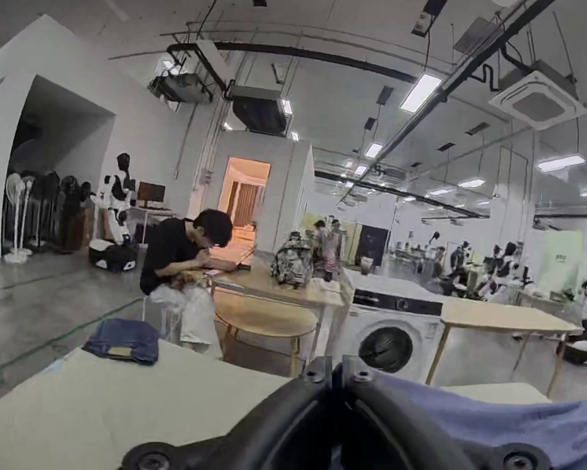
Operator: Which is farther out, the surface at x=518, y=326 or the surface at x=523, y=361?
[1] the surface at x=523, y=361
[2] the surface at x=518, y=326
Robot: [1]
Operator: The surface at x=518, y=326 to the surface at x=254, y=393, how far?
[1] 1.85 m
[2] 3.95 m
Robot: [1]
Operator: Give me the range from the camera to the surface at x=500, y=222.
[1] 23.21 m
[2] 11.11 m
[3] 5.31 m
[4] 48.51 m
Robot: [3]
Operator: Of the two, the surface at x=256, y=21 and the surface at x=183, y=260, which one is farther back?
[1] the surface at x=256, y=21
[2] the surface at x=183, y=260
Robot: [1]
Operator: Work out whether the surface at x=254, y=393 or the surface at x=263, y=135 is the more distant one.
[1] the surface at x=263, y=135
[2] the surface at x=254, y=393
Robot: [1]
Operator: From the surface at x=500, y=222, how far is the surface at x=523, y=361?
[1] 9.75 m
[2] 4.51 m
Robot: [2]
